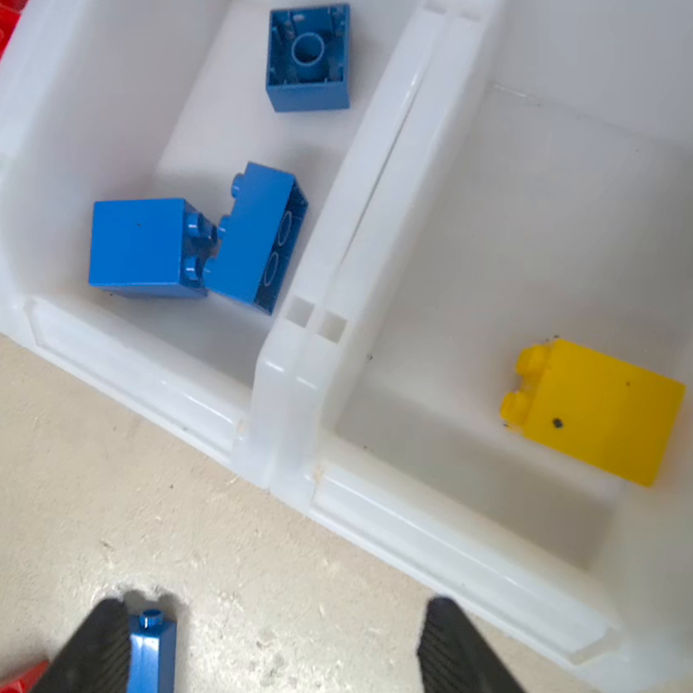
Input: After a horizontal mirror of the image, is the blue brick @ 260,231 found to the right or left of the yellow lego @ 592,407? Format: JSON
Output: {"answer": "right"}
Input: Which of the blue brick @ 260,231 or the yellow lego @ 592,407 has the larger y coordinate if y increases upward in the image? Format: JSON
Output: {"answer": "the blue brick"}
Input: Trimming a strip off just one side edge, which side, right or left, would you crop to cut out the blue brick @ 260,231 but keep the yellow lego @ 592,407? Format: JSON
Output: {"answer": "left"}
